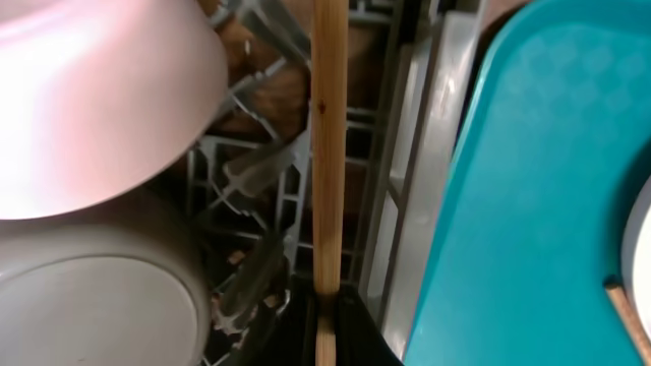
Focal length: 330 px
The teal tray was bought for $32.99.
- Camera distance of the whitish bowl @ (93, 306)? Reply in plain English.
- 11.7 cm from the camera.
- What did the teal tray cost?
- $32.99
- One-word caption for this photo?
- Dishes
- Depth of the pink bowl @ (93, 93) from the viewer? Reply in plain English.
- Around 9.3 cm.
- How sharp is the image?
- It is somewhat soft and blurry, especially in the background.
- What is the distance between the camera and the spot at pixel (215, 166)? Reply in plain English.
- That's 18.6 cm.
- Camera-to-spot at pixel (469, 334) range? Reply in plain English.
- I'd estimate 21.5 cm.
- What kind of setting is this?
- a dish rack beside a tray
